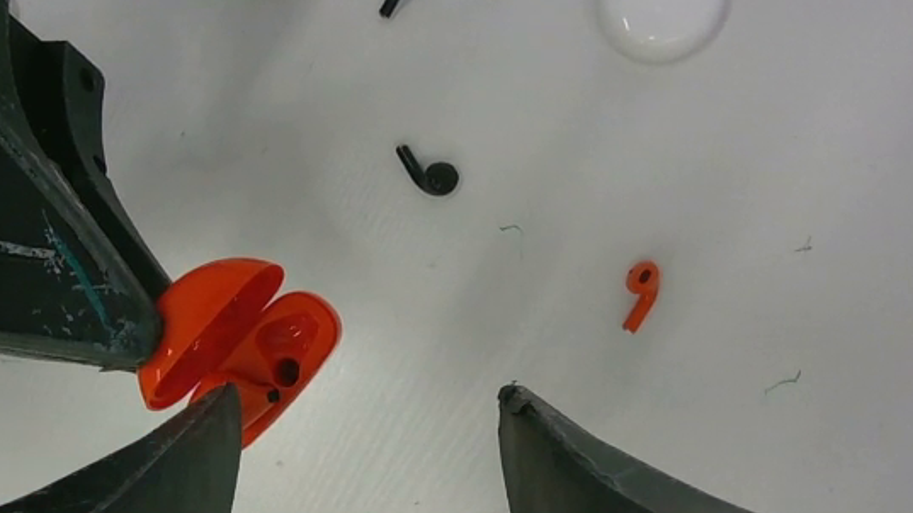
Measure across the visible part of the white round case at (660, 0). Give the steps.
True size ≈ 4.9 cm
Endpoints: (601, 0), (725, 0)
Size in pixels = 725 - 601 = 124 px
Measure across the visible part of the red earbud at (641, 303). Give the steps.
True size ≈ 3.0 cm
Endpoints: (640, 327), (645, 260)
Size in pixels = √((645 - 640)² + (327 - 260)²) = 67 px
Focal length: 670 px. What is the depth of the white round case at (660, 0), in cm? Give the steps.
Depth = focal length · true size / size in pixels = 670 · 4.9 / 124 = 26.5 cm
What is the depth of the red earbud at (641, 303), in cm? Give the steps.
Depth = focal length · true size / size in pixels = 670 · 3.0 / 67 = 30.0 cm
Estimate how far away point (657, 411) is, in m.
0.29
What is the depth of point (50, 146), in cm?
19.7
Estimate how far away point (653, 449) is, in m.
0.30
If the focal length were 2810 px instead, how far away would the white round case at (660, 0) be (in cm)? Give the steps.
Depth = focal length · true size / size in pixels = 2810 · 4.9 / 124 = 111.0 cm
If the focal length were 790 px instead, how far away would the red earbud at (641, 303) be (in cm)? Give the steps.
Depth = focal length · true size / size in pixels = 790 · 3.0 / 67 = 35.4 cm
